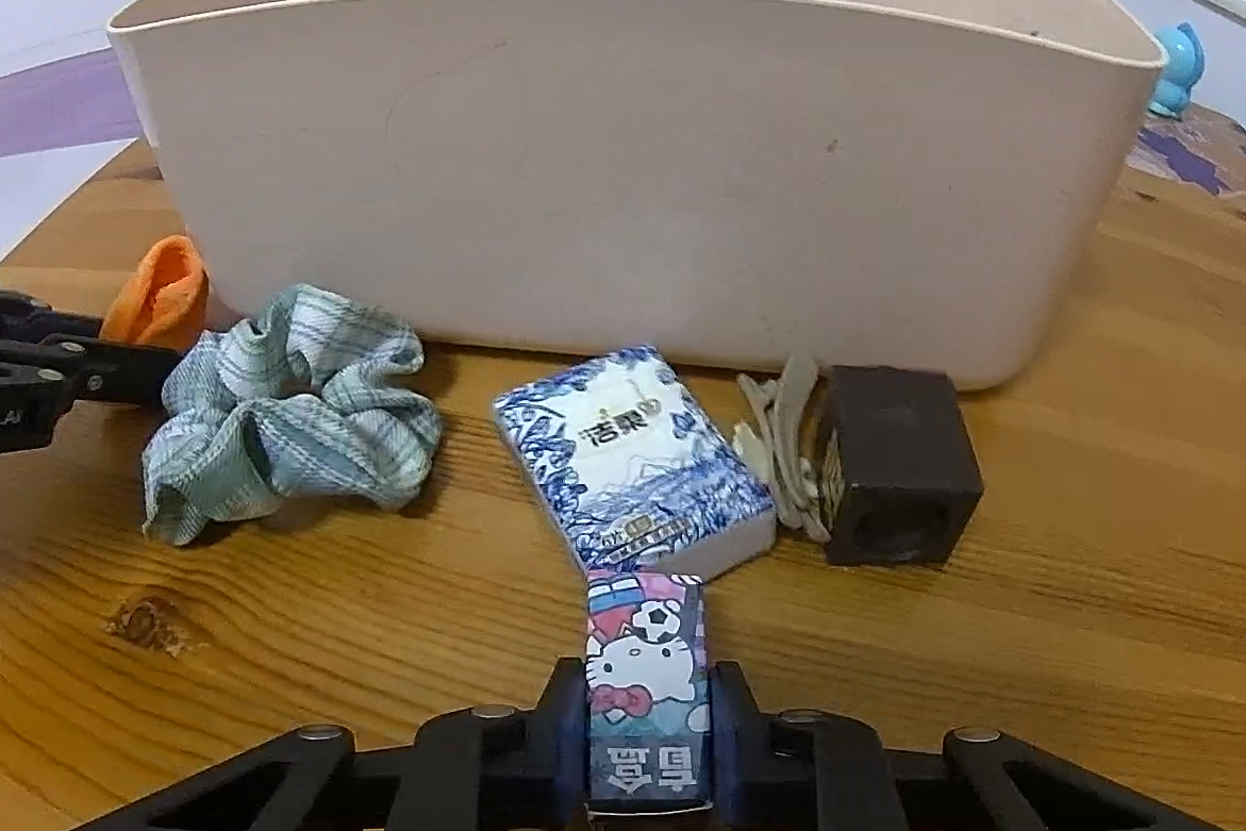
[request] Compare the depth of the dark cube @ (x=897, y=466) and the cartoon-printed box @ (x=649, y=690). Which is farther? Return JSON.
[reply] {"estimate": "dark cube"}
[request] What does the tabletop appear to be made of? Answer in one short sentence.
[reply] The tabletop appears to be made of wood.
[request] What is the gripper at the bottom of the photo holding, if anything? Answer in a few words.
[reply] a small Hello Kitty box
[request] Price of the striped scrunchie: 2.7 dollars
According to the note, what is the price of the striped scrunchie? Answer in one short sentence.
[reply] The striped scrunchie costs 2.7 dollars.
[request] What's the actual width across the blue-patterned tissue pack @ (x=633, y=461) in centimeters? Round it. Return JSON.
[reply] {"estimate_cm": 5}
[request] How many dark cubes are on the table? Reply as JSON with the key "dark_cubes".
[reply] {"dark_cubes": 1}
